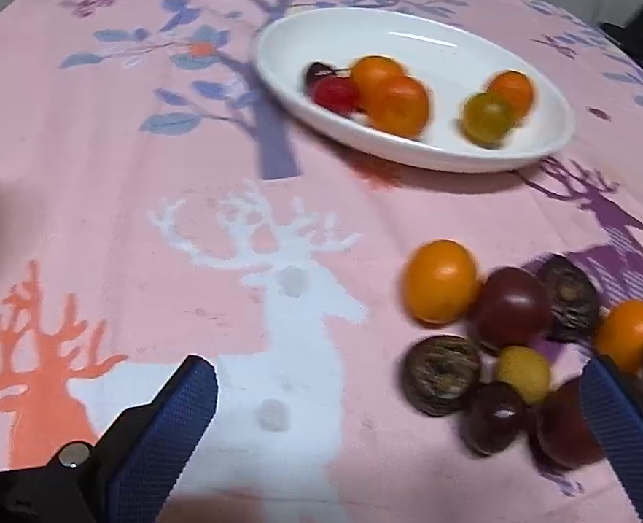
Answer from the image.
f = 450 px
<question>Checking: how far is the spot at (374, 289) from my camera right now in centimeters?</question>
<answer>Somewhere near 21.0 cm.</answer>
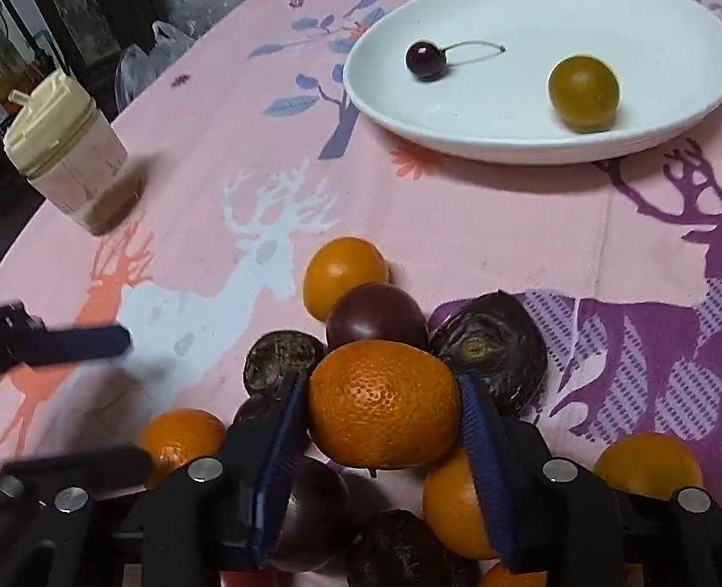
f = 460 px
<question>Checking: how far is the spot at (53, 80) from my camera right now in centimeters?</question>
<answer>Somewhere near 26.8 cm.</answer>
